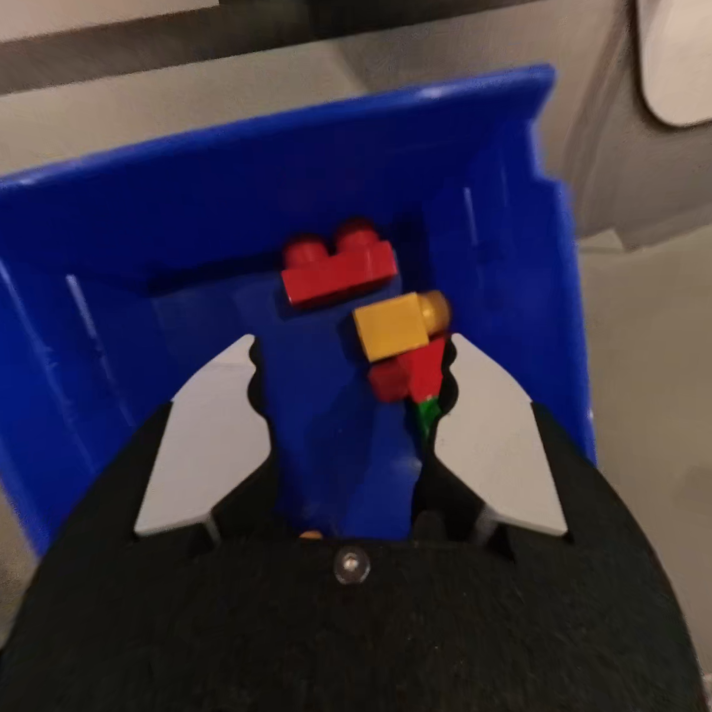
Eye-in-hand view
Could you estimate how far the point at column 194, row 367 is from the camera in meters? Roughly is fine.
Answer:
That's 0.20 meters.
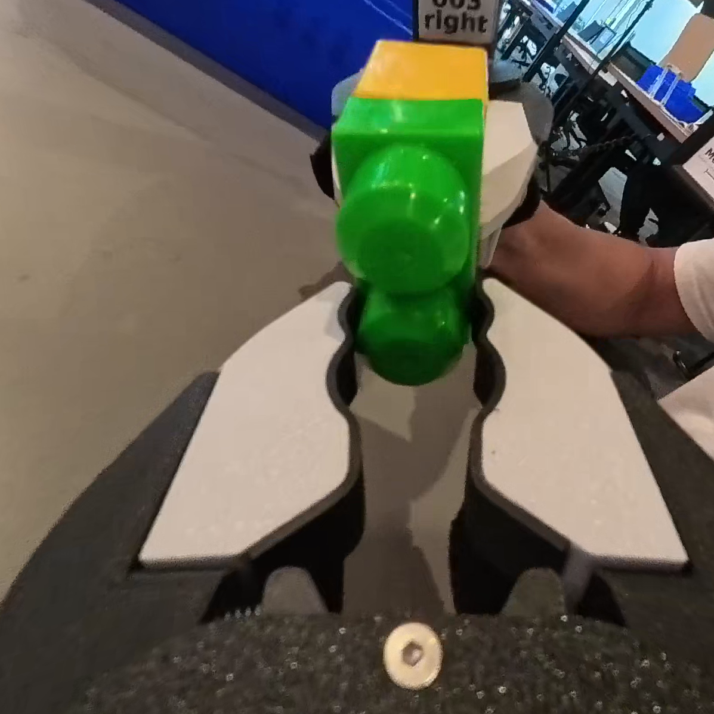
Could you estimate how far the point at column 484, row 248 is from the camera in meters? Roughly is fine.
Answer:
That's 0.19 meters.
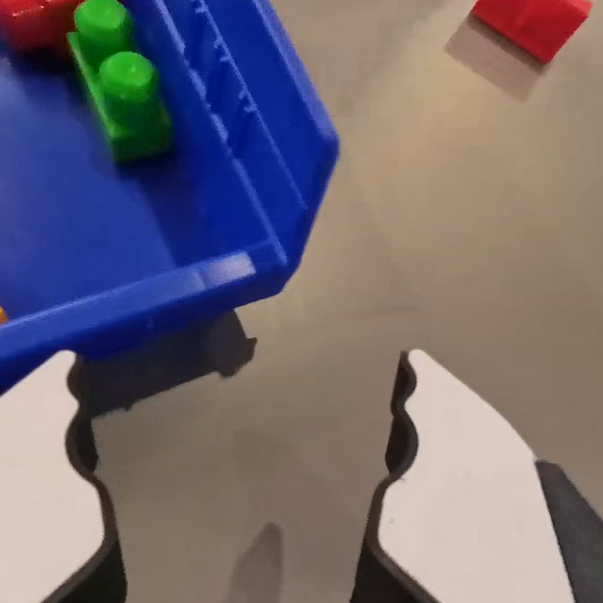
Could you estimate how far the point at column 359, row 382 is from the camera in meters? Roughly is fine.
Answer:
That's 0.24 meters.
